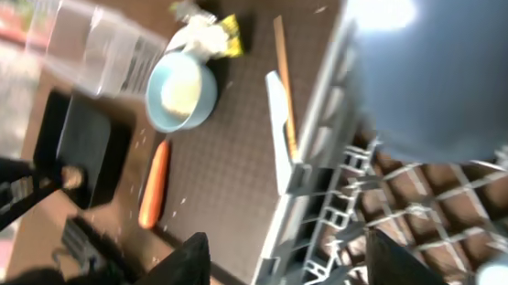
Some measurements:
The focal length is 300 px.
If the light blue bowl at (177, 61) were pushed a little toward the right edge of the frame, would it get farther from the centre?
no
Nudging the carrot sideways with fingers on its left side in the camera's view: away from the gripper or toward the gripper?
toward the gripper
Someone sees this photo directly on a screen. Which half, right or left, should they look at to find the carrot?
left
